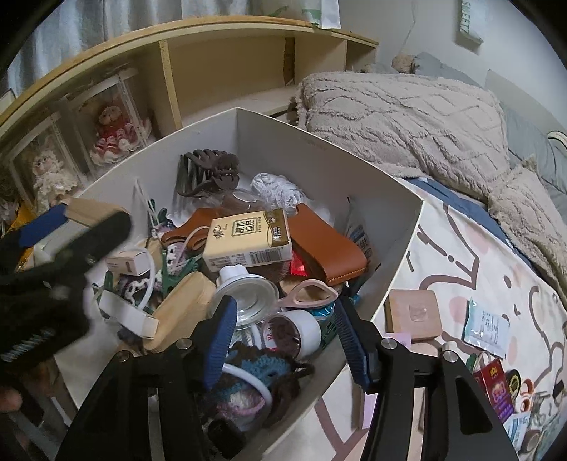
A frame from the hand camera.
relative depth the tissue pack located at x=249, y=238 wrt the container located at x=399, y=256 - 1.3 in
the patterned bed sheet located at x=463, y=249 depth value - 11.1 in
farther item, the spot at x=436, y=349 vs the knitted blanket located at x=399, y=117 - the knitted blanket located at x=399, y=117
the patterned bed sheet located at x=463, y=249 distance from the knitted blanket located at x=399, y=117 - 11.8 in
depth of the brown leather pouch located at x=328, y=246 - 7.9 in
